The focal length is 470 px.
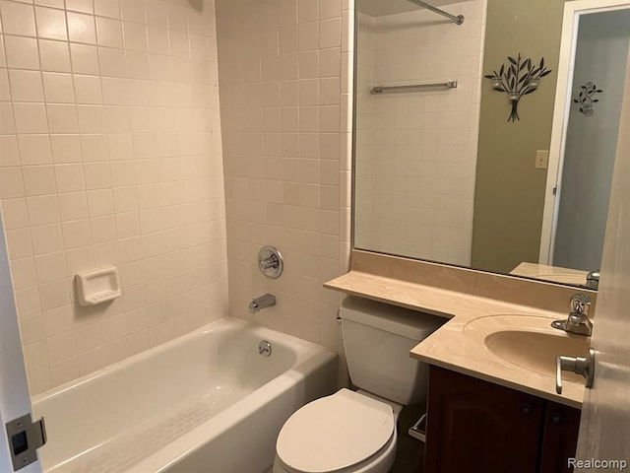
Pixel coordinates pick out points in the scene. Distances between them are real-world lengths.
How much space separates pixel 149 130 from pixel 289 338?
1155mm

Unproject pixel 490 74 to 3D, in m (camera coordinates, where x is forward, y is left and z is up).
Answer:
(1.88, -0.70, 0.65)

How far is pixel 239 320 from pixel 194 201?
2.24 feet

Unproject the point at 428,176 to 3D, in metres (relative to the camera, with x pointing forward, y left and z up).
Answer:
(2.20, -0.53, 0.28)

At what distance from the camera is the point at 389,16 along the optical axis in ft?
6.91

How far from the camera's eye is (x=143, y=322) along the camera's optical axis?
2.13m

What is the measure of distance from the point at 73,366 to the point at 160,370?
15.6 inches

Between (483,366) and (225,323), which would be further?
(225,323)

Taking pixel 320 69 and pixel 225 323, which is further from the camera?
pixel 225 323

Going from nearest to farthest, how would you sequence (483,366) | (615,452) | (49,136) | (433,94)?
(615,452) → (483,366) → (49,136) → (433,94)

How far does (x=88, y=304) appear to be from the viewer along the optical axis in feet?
6.20

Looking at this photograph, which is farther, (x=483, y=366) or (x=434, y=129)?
(x=434, y=129)

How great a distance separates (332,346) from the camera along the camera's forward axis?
217cm

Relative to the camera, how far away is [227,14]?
7.22 ft

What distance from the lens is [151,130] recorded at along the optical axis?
6.70 ft

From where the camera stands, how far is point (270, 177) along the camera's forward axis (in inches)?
86.8

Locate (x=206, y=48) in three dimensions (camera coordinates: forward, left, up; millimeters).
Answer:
(2221, 514, 886)

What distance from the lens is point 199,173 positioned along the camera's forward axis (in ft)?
7.47

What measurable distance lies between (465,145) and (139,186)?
142 centimetres

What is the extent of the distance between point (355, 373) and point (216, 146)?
50.3 inches

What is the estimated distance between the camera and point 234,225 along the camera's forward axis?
241 cm

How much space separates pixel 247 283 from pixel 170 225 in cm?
50

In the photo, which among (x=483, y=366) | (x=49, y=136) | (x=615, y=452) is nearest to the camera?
(x=615, y=452)
